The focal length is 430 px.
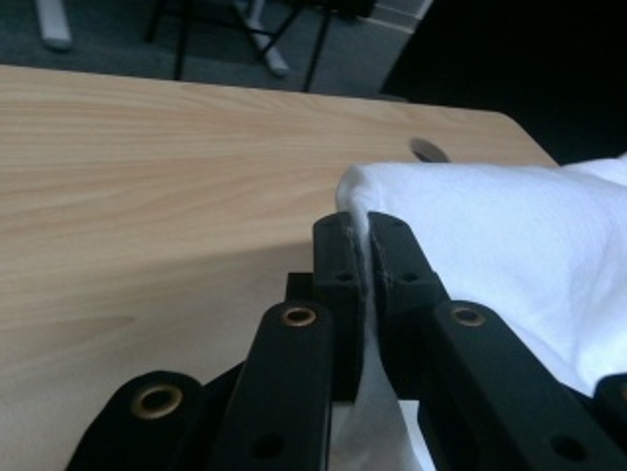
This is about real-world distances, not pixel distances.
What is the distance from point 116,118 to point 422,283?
0.275 m

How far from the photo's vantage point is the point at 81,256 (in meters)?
0.215

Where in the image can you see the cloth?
(530, 236)

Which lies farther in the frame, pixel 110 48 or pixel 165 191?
pixel 110 48

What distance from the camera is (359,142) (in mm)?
395

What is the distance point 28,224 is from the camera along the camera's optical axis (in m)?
0.215

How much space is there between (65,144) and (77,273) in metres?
0.095

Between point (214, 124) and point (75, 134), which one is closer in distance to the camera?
point (75, 134)

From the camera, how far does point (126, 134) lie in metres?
0.283

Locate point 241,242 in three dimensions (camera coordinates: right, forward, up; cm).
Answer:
(-4.4, 26.2, -0.4)

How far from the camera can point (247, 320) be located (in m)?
0.229

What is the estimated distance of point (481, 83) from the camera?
4.166ft

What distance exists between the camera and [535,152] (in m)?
0.552

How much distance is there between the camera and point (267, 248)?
0.267 metres

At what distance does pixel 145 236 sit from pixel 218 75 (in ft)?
4.492

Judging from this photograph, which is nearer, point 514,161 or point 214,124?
point 214,124

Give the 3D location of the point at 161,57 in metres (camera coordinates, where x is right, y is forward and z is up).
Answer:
(-0.511, 1.430, 0.597)

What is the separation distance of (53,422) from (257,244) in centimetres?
13.8
